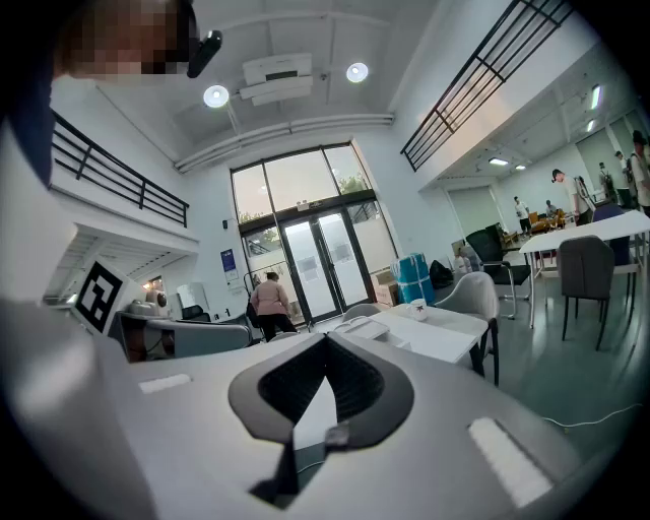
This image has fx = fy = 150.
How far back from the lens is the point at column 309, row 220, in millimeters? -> 3506 mm
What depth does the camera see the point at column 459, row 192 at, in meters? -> 3.548 m
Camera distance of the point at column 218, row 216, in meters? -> 3.060 m
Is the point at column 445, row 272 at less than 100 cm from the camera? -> No
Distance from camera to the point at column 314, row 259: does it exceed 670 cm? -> No
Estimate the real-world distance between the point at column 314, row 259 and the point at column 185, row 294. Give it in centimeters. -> 297.8 cm
